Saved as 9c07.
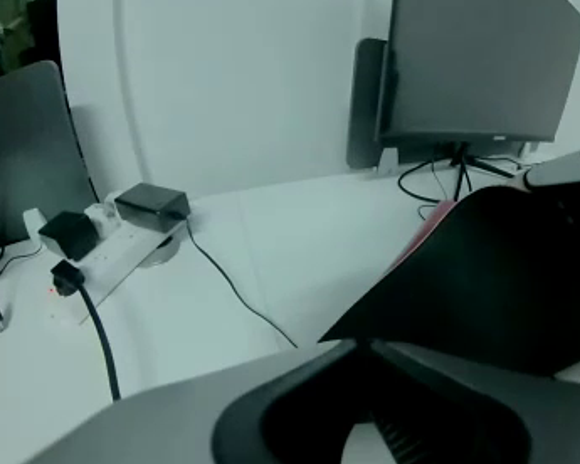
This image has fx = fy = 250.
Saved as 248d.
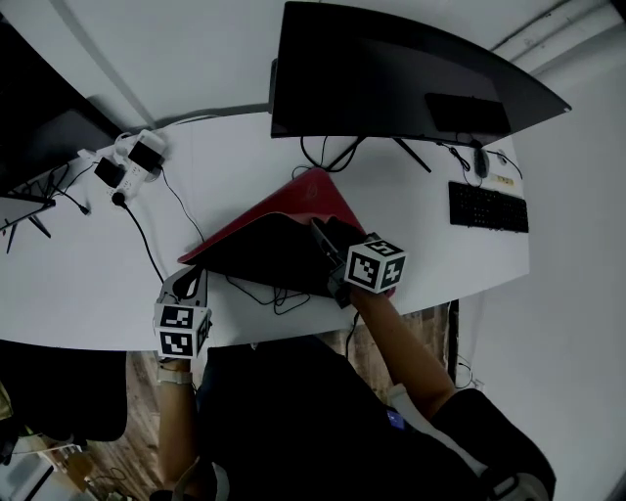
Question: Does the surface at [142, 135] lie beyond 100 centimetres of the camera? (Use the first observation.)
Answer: No

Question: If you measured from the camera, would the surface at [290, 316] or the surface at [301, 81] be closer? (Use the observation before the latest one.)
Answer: The surface at [290, 316]

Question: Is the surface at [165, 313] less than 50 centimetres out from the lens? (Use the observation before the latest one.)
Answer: Yes

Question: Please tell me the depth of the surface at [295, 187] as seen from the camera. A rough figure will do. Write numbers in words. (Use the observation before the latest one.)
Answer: Forty-seven centimetres

